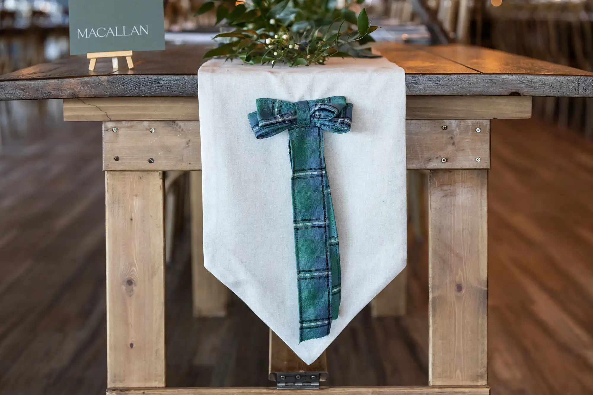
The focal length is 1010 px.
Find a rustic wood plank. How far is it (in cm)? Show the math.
Position in the image: (412, 107)
Endpoints: (63, 110), (529, 107)
Span in the image = √((529 - 63)² + (110 - 107)²) = 466 px
True span ≈ 78.7 cm
Distance from the camera = focal length · true span / span in the image = 1010 · 78.7 / 466 = 170.6 cm
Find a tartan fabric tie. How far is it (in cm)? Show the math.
Position in the image: (310, 201)
Endpoints: (301, 101), (322, 336)
Span in the image = √((322 - 301)² + (336 - 101)²) = 236 px
True span ≈ 37.8 cm
Distance from the camera = focal length · true span / span in the image = 1010 · 37.8 / 236 = 161.8 cm
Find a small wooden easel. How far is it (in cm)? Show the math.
Position in the image: (112, 56)
Endpoints: (86, 58), (131, 58)
Span in the image = 131 - 86 = 45 px
True span ≈ 7.7 cm
Distance from the camera = focal length · true span / span in the image = 1010 · 7.7 / 45 = 172.8 cm
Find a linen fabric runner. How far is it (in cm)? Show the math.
Position in the image: (268, 186)
Endpoints: (299, 357), (304, 68)
Span in the image = √((304 - 299)² + (357 - 68)²) = 289 px
True span ≈ 47.0 cm
Distance from the camera = focal length · true span / span in the image = 1010 · 47.0 / 289 = 164.3 cm
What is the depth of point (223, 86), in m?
1.597
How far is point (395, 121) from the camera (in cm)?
162.4
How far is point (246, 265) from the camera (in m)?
1.648
